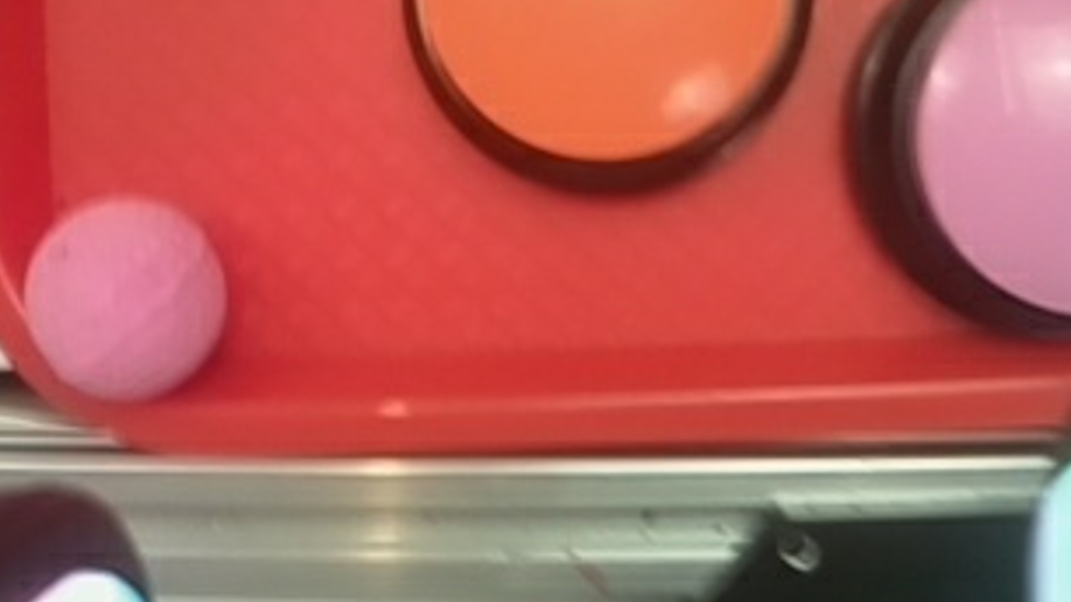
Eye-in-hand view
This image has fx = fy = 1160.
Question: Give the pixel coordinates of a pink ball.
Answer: (127,302)

